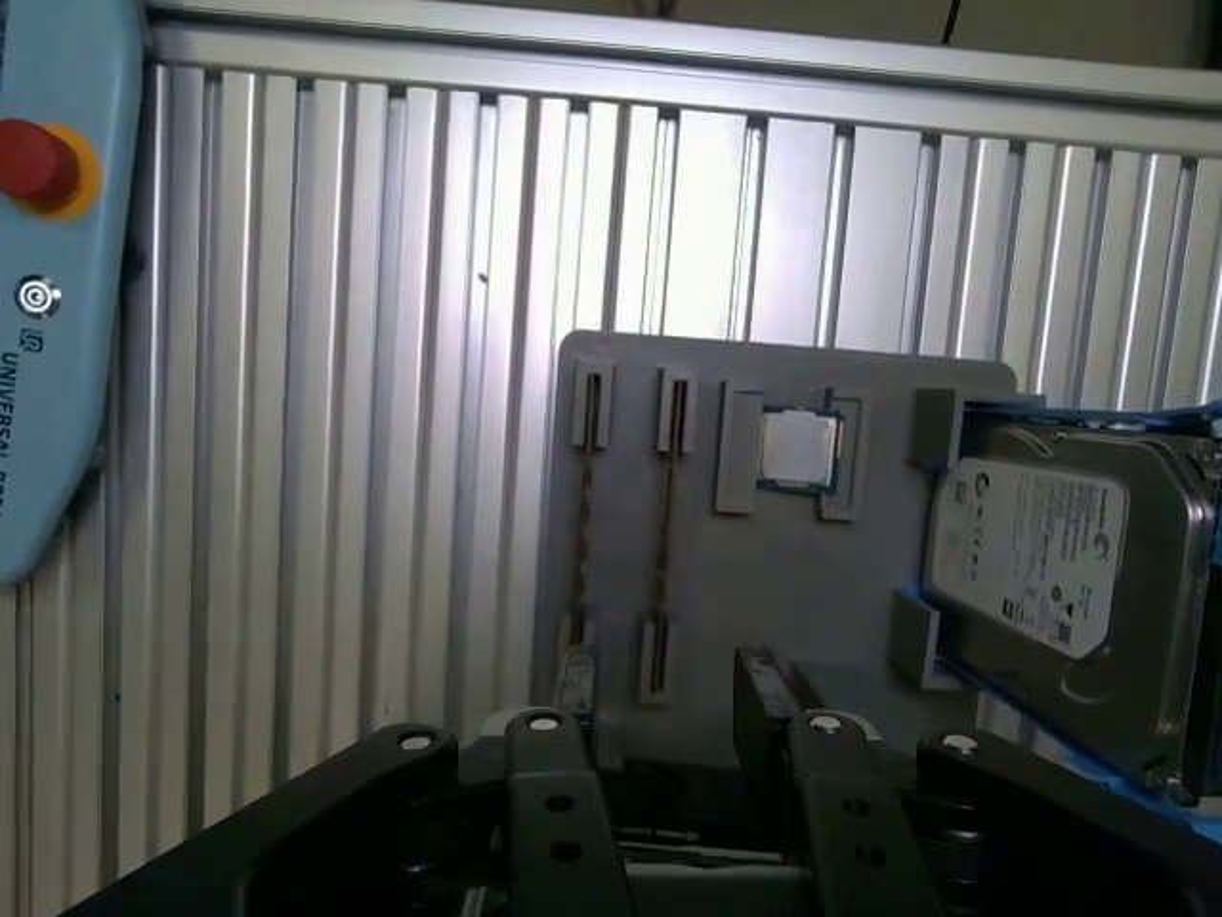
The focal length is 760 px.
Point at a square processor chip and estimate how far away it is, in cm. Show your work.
Pixel: (800, 446)
Edge pixels: (760, 445), (836, 453)
Size in pixels = √((836 - 760)² + (453 - 445)²) = 76 px
Real size ≈ 3.3 cm
Distance = focal length × real size / size in pixels = 760 × 3.3 / 76 = 33.0 cm
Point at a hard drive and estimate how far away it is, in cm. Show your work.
Pixel: (1041, 554)
Edge pixels: (1073, 425), (1073, 742)
Size in pixels = 742 - 425 = 317 px
Real size ≈ 10.2 cm
Distance = focal length × real size / size in pixels = 760 × 10.2 / 317 = 24.5 cm
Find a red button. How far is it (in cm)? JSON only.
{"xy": [39, 161], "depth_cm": 27.9}
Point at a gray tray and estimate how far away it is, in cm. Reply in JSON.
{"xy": [764, 575], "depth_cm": 34.3}
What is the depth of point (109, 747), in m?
0.355
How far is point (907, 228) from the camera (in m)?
0.337
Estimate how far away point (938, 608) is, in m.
0.324
